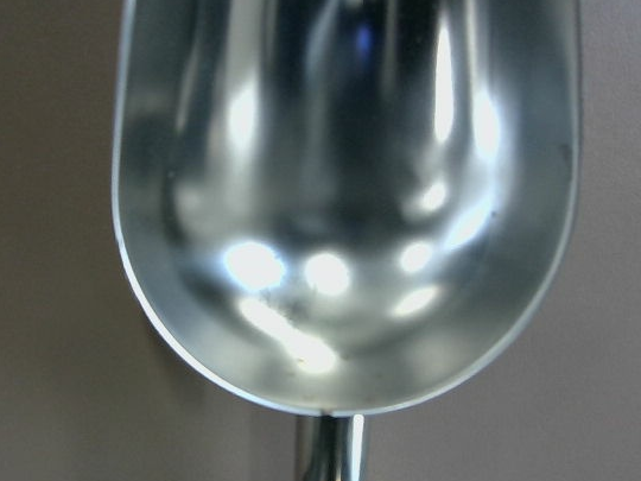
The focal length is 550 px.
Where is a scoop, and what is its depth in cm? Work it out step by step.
Location: (347, 141)
Edge pixels: (121, 251), (562, 251)
Apparent size = 562 - 121 = 441 px
Actual size ~ 10.5 cm
Depth = focal length * actual size / apparent size = 550 * 10.5 / 441 = 13.1 cm
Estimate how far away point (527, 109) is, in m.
0.130
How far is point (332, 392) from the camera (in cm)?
11.9
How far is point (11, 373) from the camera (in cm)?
17.1
